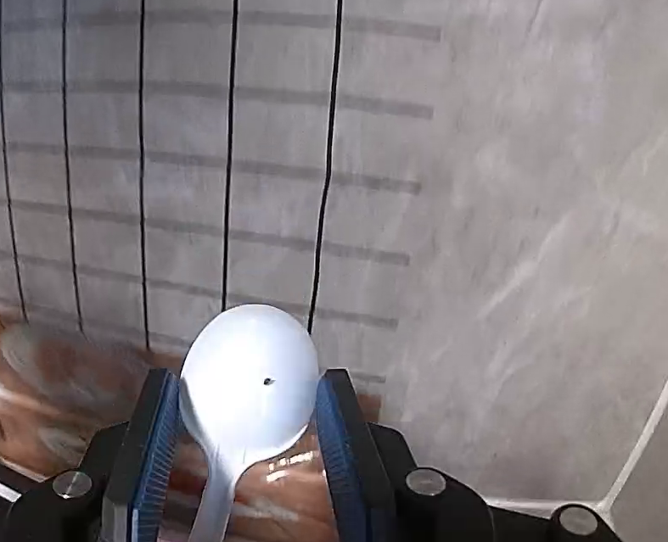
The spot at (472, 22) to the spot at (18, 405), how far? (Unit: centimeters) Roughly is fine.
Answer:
The distance is about 32 cm.
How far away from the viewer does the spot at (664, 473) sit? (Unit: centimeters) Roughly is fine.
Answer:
Depth: 21 cm.
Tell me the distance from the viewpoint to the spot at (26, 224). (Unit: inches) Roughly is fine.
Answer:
9 in, roughly.
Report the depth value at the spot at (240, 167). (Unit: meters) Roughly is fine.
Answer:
The camera is 0.21 m from the spot at (240, 167).
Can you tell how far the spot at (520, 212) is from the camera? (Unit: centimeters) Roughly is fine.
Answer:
20 cm or so.
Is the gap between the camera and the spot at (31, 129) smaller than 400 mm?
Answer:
yes
